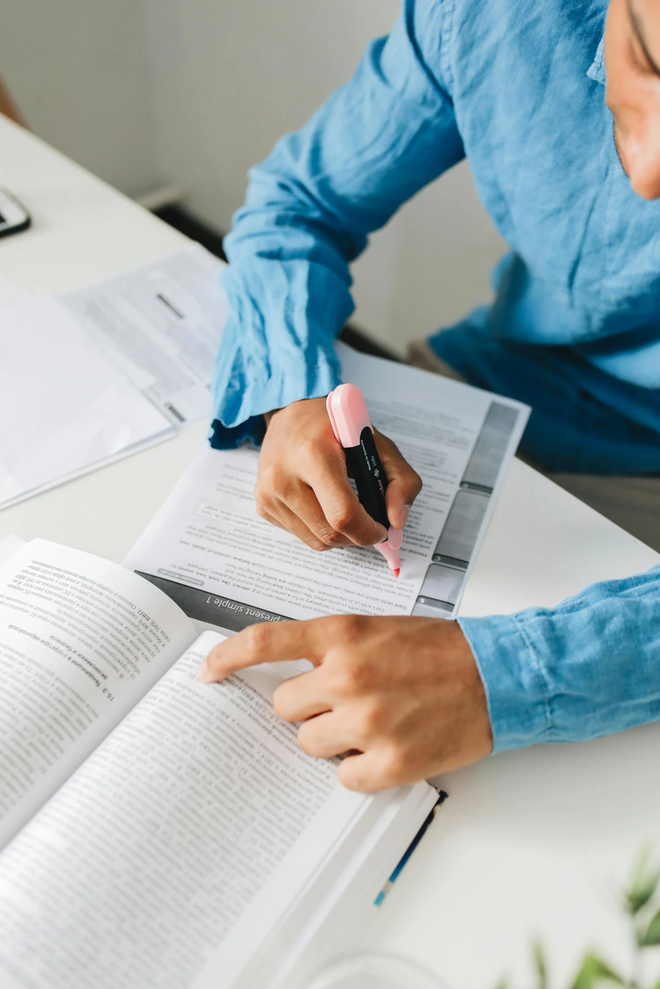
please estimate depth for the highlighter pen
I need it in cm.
59.3 centimeters

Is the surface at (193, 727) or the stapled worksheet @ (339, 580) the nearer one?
The surface at (193, 727)

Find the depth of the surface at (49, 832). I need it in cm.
46.3 centimeters

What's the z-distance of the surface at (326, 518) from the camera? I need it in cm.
58.5 centimeters

